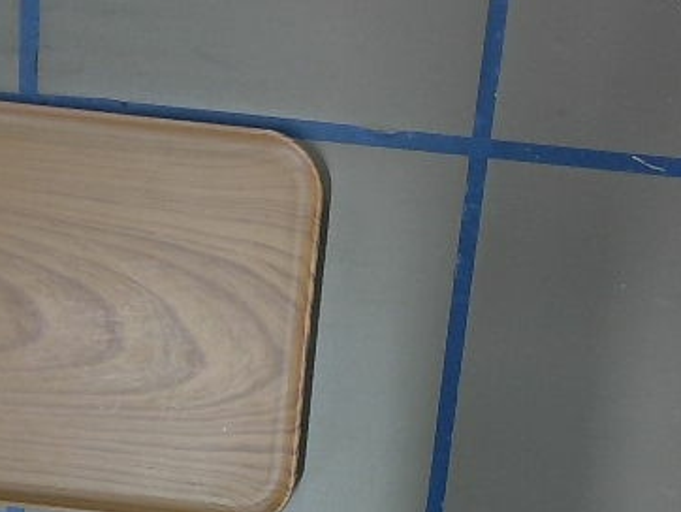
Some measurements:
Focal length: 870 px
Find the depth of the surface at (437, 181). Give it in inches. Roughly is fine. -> I'd say 19 inches.
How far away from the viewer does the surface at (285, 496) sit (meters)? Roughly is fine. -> 0.49 meters or so.
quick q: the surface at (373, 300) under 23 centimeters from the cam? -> no
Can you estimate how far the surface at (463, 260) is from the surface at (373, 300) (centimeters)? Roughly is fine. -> That's roughly 5 centimeters.
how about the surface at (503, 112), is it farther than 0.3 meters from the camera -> yes
